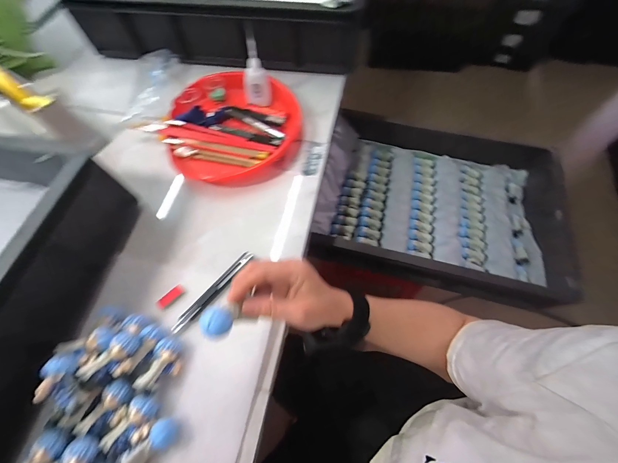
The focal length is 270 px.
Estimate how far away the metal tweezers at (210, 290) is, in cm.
37.3
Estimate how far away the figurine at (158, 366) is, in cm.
32.2
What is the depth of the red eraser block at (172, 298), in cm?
37.0
